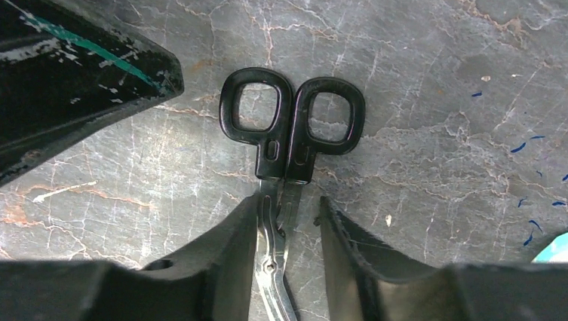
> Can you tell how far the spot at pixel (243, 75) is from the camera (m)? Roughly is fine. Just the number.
0.14
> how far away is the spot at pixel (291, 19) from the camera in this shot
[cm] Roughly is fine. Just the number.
14
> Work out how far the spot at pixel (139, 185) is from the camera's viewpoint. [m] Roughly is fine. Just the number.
0.16
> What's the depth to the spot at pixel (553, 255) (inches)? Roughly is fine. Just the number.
6
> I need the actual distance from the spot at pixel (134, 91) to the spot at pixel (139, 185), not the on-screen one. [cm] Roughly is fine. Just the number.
7
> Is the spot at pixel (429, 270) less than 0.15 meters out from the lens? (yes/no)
Yes.
